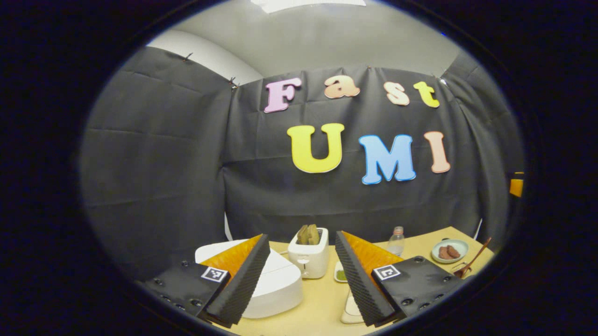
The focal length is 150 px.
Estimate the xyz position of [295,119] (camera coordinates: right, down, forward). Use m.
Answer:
(-0.031, -0.348, 0.850)

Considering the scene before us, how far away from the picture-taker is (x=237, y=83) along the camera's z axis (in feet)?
3.79

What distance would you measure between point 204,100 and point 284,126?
26.11 inches

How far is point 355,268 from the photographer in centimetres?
7.7

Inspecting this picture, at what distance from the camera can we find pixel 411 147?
2.157ft

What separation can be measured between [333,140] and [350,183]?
0.901ft

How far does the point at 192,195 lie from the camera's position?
71.1 cm

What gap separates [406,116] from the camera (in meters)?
0.66

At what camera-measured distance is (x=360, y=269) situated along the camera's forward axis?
74 millimetres

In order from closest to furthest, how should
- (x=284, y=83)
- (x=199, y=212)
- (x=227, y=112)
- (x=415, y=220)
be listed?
1. (x=415, y=220)
2. (x=199, y=212)
3. (x=284, y=83)
4. (x=227, y=112)

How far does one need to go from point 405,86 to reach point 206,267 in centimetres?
116.1

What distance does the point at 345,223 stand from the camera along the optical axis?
2.432ft

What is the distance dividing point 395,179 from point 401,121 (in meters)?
0.38

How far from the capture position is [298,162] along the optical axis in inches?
32.33

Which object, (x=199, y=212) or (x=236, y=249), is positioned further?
(x=199, y=212)

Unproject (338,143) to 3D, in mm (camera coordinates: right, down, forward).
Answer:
(203, -165, 769)

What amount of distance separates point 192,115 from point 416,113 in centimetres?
140.1

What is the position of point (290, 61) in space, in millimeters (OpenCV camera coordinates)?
(-211, -2412, 2189)

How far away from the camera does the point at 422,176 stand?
0.63 m

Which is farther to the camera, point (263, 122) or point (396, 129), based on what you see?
point (263, 122)

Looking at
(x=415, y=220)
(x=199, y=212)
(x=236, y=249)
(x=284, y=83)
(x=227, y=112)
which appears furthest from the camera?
(x=227, y=112)

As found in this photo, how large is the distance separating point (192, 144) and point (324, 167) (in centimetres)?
82.2

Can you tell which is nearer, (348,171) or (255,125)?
(348,171)
